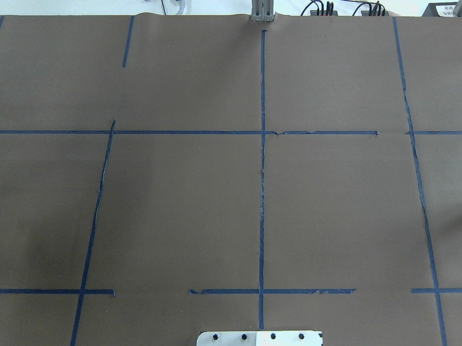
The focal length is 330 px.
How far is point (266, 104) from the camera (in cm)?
92.9
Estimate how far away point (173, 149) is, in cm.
88.1
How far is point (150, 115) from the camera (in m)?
0.911
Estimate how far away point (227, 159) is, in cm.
86.6
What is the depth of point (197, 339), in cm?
70.9
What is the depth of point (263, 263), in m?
0.778
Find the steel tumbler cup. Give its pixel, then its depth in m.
(461, 9), 1.079 m
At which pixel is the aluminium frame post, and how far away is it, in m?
(262, 10), 0.992 m
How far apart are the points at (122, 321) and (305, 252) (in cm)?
43.3
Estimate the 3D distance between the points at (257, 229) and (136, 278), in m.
0.298
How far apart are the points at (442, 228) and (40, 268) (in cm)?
95.1
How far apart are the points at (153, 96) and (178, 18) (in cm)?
28.7
